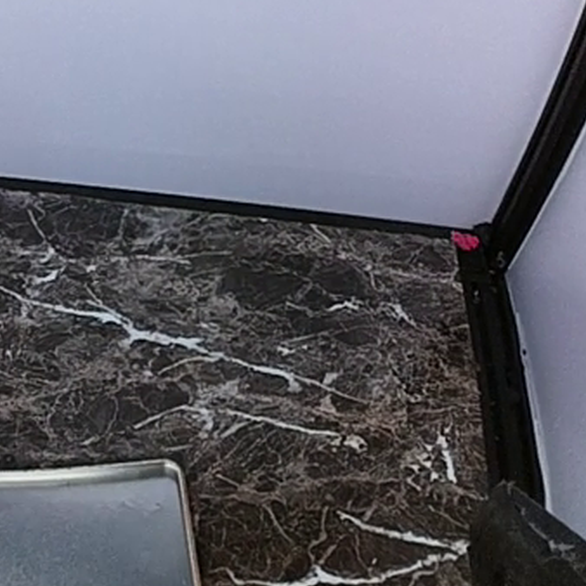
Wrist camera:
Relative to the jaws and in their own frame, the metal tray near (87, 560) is 3.4 in to the left, 9.9 in down and 5.9 in forward.
